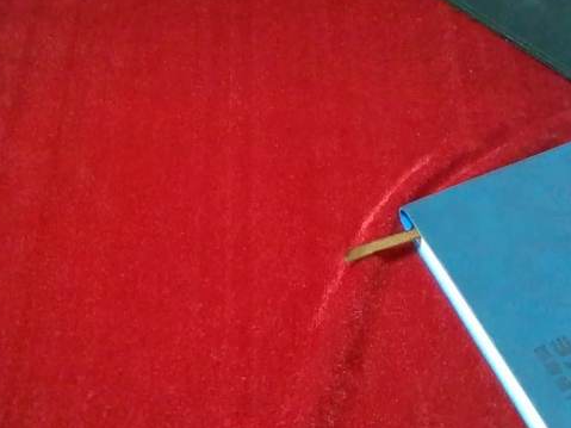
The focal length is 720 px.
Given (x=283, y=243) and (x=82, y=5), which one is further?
(x=82, y=5)

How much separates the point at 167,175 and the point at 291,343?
13.0 centimetres

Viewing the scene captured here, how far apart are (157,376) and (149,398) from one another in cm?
1.2

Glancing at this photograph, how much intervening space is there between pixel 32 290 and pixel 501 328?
0.235m

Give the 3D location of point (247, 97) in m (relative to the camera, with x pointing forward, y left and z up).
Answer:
(0.462, 0.024, 0.074)

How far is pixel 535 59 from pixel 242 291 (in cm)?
26.4

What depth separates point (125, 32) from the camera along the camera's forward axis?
0.494 m

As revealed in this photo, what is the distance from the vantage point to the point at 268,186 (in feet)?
1.371

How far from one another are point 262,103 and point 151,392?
20.3cm

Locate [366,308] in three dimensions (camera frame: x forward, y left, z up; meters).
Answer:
(0.370, -0.041, -0.048)

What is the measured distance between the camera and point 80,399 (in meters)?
0.334

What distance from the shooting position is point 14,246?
0.387m

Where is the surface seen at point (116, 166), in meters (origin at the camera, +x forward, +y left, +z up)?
(0.424, 0.100, 0.028)

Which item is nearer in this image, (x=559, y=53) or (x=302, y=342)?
(x=302, y=342)

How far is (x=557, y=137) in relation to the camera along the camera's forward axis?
0.447 metres

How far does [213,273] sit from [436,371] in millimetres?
123

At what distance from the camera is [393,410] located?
0.337 m

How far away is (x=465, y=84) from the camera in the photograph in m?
0.477

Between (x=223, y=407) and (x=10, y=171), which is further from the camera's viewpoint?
(x=10, y=171)

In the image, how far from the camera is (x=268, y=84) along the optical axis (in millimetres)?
470

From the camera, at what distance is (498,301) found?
0.360 metres
